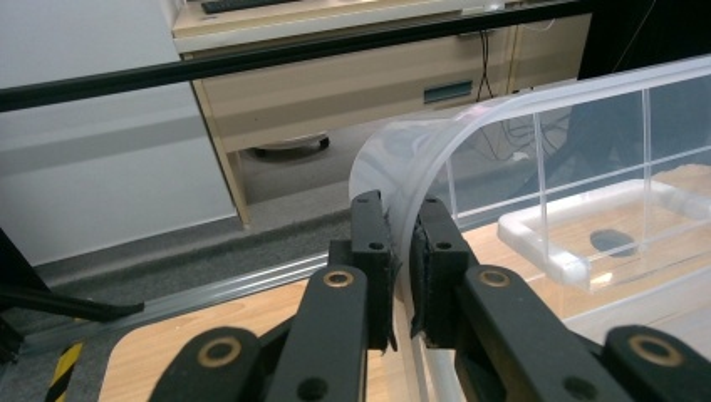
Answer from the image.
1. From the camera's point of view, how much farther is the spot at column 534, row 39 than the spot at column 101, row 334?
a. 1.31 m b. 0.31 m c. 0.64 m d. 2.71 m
b. 0.31 m
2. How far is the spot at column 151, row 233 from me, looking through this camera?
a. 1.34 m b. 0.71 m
a. 1.34 m
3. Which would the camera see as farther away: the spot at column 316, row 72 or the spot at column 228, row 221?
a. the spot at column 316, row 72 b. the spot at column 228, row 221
b. the spot at column 228, row 221
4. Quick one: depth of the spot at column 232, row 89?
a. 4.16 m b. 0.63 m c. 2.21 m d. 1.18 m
d. 1.18 m
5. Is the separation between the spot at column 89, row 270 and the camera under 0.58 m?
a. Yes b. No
b. No
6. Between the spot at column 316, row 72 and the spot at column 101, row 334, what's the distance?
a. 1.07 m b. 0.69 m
a. 1.07 m
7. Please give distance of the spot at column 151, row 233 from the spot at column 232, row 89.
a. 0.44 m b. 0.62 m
b. 0.62 m
